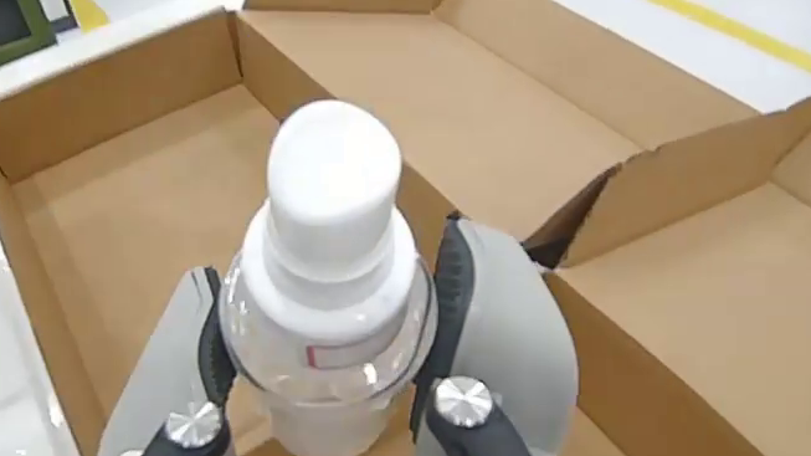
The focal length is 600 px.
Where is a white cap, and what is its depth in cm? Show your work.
Position in the image: (333, 157)
Edges: (330, 282), (336, 101)
Apparent span = sqrt((336 - 330)^2 + (282 - 101)^2) = 181 px
Real span: about 2.5 cm
Distance = focal length * real span / apparent span = 600 * 2.5 / 181 = 8.3 cm
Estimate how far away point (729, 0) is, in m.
1.61
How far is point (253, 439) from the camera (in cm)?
23.9
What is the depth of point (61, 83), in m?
0.42
